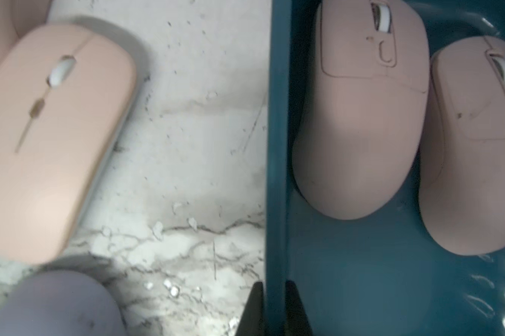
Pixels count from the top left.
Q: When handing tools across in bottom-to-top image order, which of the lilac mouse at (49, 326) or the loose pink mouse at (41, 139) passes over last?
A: the loose pink mouse
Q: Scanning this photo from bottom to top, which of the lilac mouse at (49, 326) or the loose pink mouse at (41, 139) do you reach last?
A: the loose pink mouse
